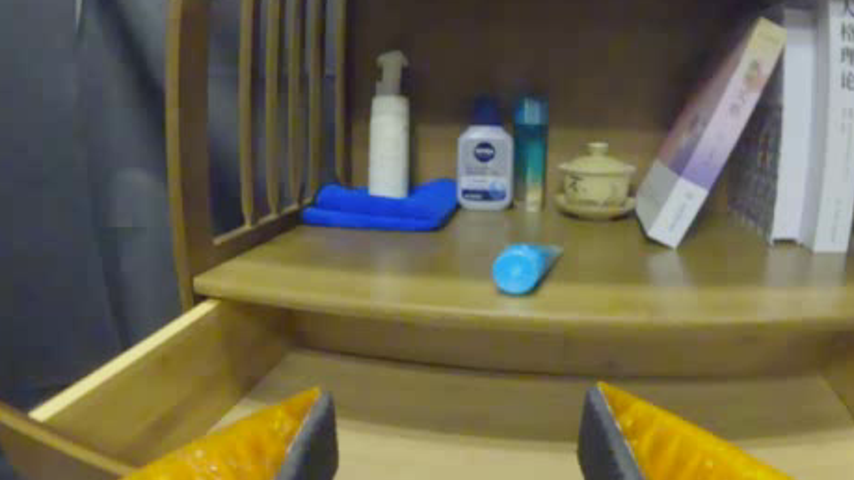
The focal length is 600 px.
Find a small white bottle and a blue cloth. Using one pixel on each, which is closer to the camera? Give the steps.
Small white bottle: at (488, 155), depth: about 64.6 cm
Blue cloth: at (339, 211), depth: about 57.1 cm
Compare the depths: 57.1 < 64.6
Answer: blue cloth
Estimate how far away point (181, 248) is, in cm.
37.5
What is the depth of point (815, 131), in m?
0.471
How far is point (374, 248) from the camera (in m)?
0.497
